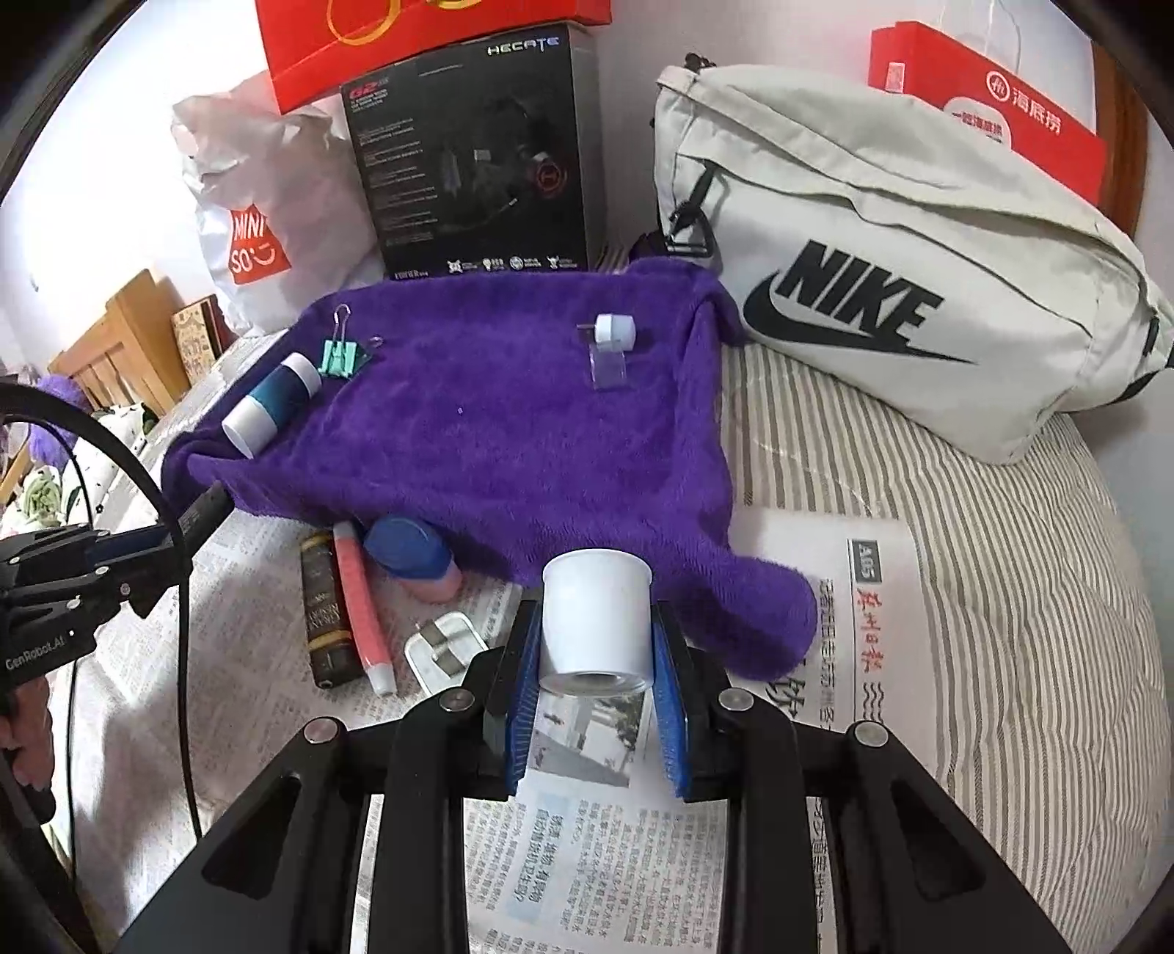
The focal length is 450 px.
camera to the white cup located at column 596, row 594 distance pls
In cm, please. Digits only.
10.5

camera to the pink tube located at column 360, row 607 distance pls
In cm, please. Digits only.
16.0

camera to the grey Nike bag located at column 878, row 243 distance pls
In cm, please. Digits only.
17.5

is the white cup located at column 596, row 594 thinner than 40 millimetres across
Yes

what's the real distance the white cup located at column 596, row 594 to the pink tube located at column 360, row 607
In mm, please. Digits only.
112

